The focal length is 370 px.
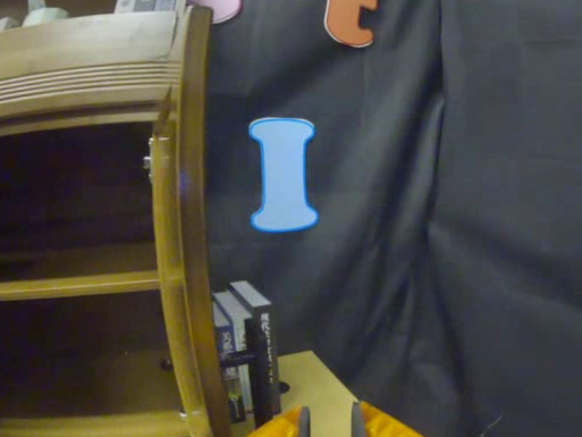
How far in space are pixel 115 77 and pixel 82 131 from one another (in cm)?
8.0

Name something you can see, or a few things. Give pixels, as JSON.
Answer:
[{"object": "cabinet", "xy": [35, 80]}]

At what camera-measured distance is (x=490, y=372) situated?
24.53 inches

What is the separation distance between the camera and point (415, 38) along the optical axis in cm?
78.5

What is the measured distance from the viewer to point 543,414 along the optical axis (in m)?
0.48

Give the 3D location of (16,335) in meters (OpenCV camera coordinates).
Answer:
(-0.516, 0.220, 0.496)

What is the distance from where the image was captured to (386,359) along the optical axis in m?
0.85

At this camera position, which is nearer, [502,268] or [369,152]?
[502,268]

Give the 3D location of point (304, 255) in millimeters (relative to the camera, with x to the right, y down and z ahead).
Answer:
(29, 90, 770)

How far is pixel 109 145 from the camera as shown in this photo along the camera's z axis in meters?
0.50

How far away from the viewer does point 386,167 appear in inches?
30.34

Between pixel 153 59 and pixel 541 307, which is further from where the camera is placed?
pixel 541 307

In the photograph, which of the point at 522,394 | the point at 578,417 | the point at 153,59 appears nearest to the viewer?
the point at 153,59

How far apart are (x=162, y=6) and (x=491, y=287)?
0.83m

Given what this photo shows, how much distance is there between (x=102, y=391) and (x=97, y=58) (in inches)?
19.76

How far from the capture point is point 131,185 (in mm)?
526

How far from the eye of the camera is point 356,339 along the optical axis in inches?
32.19

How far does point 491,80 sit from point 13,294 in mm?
904
